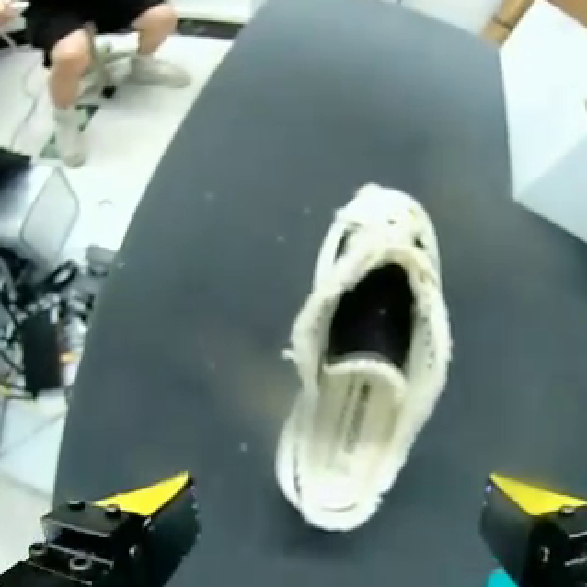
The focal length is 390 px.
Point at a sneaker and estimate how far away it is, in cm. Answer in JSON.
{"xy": [148, 69], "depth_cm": 109.9}
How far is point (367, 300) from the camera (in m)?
0.26
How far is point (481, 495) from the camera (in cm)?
31.2
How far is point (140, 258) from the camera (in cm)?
28.8
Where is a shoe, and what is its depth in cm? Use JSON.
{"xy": [368, 352], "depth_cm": 23.5}
